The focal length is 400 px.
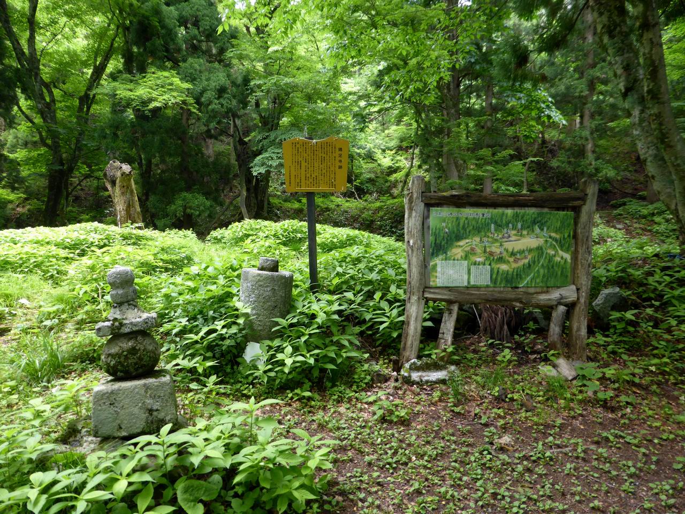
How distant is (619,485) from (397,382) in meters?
1.88

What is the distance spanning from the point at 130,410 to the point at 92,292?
127 inches

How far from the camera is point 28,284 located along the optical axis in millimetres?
5465

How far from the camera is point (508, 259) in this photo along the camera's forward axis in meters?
3.99

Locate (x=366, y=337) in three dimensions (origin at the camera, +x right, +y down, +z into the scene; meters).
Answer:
(0.28, 0.94, 4.63)

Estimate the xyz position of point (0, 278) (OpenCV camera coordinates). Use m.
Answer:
(-4.79, 0.30, 5.54)

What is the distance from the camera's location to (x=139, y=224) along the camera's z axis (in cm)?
1073

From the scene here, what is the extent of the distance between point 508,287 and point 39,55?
17.7 meters

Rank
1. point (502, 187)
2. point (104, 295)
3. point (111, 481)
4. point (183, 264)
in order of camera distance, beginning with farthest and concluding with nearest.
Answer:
point (502, 187)
point (183, 264)
point (104, 295)
point (111, 481)

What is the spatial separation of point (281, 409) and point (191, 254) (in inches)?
207

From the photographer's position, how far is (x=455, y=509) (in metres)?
2.44

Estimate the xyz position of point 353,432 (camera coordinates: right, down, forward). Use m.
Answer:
(0.09, 1.40, 3.15)

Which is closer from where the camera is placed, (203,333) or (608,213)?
(203,333)

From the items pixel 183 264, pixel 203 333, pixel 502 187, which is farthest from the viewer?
pixel 502 187

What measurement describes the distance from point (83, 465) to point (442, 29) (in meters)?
8.18

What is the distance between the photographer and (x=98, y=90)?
12.2 m

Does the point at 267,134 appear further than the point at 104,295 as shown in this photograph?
Yes

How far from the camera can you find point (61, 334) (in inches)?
169

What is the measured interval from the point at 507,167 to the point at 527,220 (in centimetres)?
797

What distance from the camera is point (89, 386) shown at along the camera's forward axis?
2615 mm

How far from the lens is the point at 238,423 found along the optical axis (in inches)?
93.4

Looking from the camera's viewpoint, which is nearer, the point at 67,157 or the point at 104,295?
the point at 104,295

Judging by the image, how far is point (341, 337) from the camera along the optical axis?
3906mm
